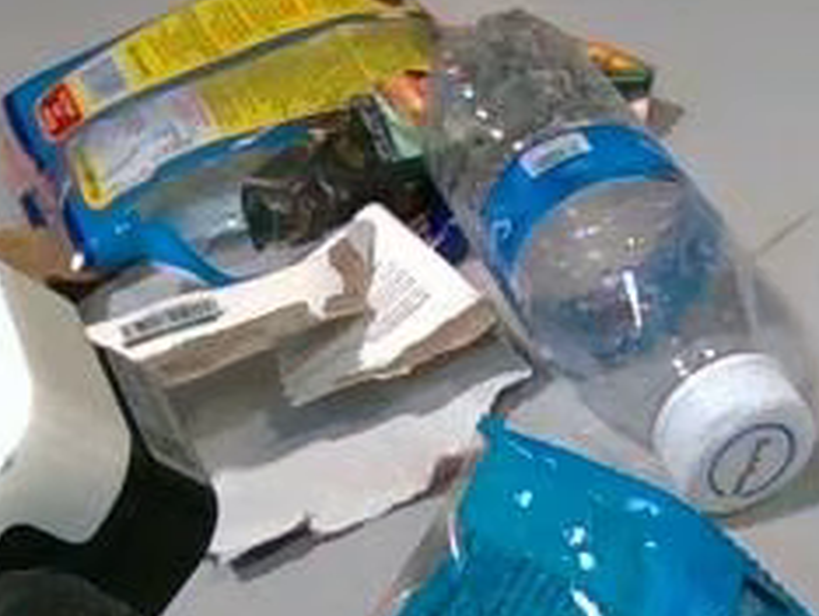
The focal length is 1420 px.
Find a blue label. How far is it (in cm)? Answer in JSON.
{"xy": [551, 169], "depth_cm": 31.5}
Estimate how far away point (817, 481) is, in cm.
28.8
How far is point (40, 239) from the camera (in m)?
0.447
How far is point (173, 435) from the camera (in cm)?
16.8
